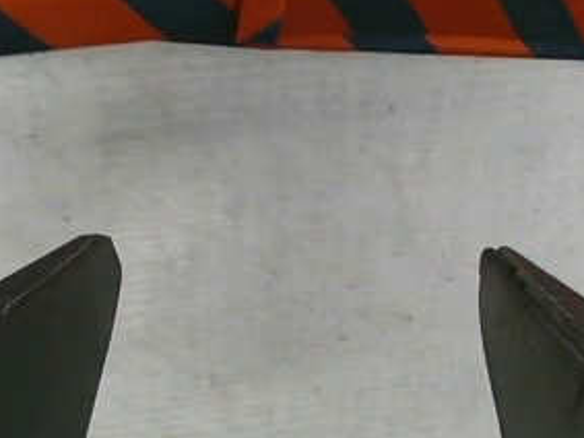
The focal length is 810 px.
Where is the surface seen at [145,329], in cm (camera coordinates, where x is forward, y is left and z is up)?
(26.1, 4.6, -3.5)

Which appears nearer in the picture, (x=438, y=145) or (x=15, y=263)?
(x=15, y=263)

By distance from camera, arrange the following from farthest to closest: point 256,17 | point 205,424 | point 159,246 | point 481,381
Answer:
point 481,381 > point 205,424 > point 159,246 > point 256,17

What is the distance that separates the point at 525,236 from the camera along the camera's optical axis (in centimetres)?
28.7

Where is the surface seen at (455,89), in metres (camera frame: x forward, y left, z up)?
(0.264, -0.054, 0.043)

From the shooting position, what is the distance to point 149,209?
0.821 feet

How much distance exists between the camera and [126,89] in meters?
0.238

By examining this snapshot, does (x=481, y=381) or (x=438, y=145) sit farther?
(x=481, y=381)

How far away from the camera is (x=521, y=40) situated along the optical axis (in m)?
0.258

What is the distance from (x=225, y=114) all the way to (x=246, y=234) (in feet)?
0.129

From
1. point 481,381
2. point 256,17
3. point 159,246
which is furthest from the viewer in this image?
point 481,381

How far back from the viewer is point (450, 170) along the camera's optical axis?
272 millimetres

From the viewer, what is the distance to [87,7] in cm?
21.9

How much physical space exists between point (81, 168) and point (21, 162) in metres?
0.017

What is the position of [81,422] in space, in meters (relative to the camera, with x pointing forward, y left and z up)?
(0.136, 0.034, -0.033)

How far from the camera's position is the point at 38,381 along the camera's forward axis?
11.4cm

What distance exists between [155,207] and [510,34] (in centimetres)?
12.5

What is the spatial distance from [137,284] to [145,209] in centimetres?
2.4

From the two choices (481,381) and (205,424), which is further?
(481,381)

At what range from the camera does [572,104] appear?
0.277 m

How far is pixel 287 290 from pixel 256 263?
0.014m

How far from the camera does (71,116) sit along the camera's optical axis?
23.6cm
